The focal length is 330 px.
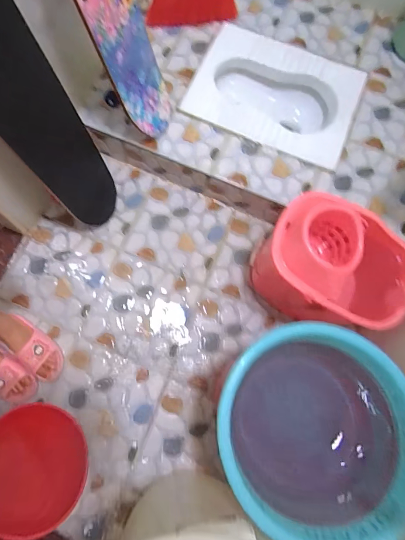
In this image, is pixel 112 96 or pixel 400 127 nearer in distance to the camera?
pixel 112 96

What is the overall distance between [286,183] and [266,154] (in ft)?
0.395

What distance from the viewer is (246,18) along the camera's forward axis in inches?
43.91

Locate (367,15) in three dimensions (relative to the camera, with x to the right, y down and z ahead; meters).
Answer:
(0.580, -0.923, 1.229)

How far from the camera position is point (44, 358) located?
921 millimetres

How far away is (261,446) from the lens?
79.2 cm

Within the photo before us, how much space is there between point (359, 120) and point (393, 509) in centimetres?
102.4

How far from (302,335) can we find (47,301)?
73.9cm

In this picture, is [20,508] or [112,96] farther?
[112,96]

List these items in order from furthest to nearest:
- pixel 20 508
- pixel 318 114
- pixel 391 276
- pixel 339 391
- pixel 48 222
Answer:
pixel 318 114
pixel 48 222
pixel 391 276
pixel 339 391
pixel 20 508

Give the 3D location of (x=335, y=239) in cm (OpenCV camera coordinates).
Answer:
(33.0, -8.5, 91.4)

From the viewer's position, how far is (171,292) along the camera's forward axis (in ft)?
3.563

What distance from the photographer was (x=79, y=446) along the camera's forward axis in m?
0.657

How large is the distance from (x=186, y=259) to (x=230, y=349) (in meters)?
0.312

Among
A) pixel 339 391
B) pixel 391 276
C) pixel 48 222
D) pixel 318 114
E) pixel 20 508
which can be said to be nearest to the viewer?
pixel 20 508

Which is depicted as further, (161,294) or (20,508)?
(161,294)

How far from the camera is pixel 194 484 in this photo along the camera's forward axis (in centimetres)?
94.6

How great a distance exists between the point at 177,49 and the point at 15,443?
1220 millimetres

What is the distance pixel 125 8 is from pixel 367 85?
851mm

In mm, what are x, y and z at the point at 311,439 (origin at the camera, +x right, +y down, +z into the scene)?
(220, 355, 786)

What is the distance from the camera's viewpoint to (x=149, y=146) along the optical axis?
1002 millimetres

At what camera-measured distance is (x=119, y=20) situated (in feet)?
2.335

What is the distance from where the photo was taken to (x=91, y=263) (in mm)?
1055
